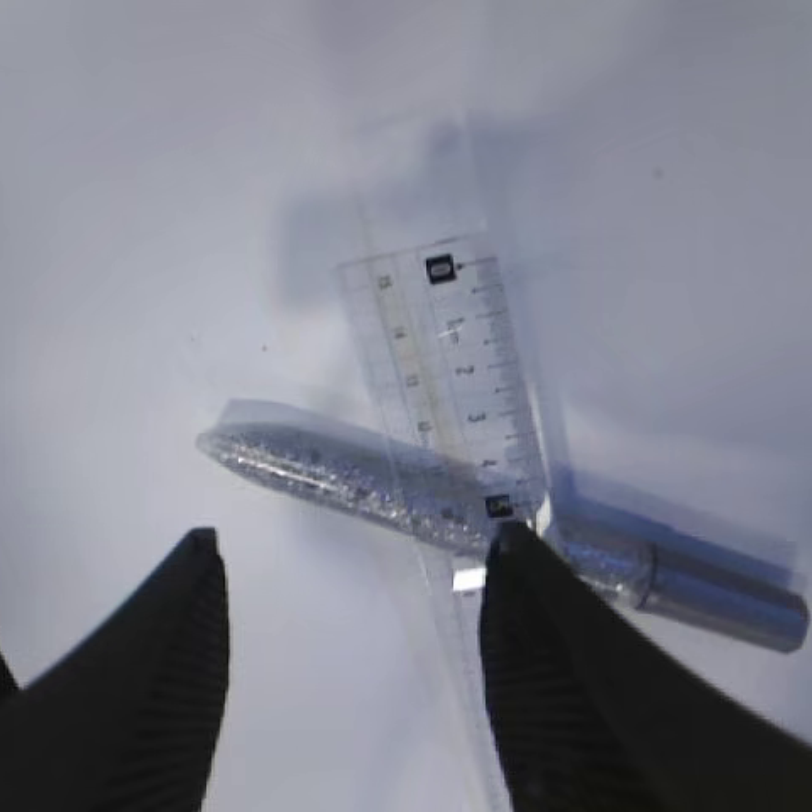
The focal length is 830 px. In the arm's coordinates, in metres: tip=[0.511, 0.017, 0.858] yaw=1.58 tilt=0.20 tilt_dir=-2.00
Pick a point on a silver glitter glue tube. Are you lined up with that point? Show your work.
Silver glitter glue tube: at (371, 477)
Going straight down, the gripper lands at: (397, 394)
Error right in the picture ~ -0.004 m
Error up in the picture ~ -0.019 m
Picture right, in the arm's axes = (cos(yaw), sin(yaw)) = (cos(1.58), sin(1.58)) = (-0.009, 1.000)
Picture up, in the arm's axes = (-sin(yaw), cos(yaw)) = (-1.000, -0.009)
Move = error right * picture right + error up * picture up = -0.004 * (-0.009, 1.000) + (-0.019) * (-1.000, -0.009) = (0.019, -0.004) m
Target = tip + move = (0.511, 0.017) + (0.019, -0.004) = (0.530, 0.013) m
Distance to move = sqrt(0.019**2 + (-0.004)**2) = 0.019 m
Lined up (within 0.02 m)? 0.019 < 0.02, so yes
